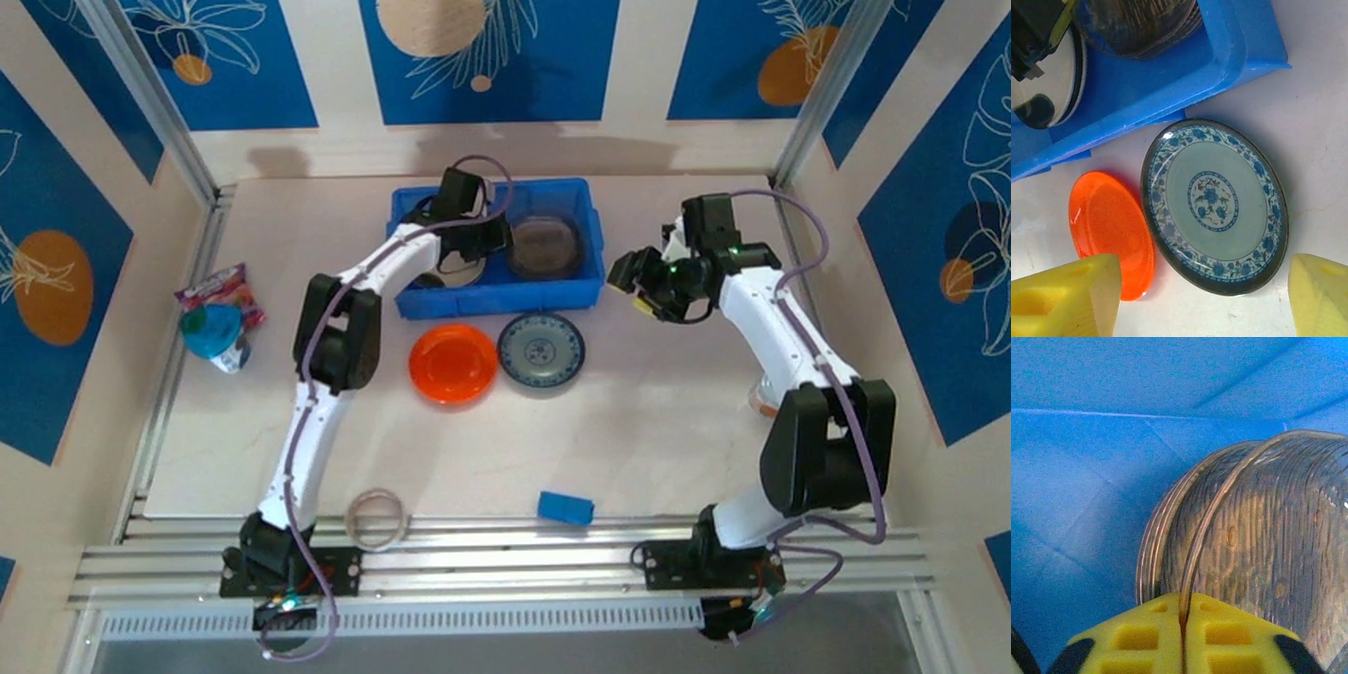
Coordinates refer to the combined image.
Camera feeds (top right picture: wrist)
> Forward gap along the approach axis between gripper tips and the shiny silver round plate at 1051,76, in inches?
about 11.7 in
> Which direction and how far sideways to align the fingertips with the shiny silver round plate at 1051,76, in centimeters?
17.1 cm to the left
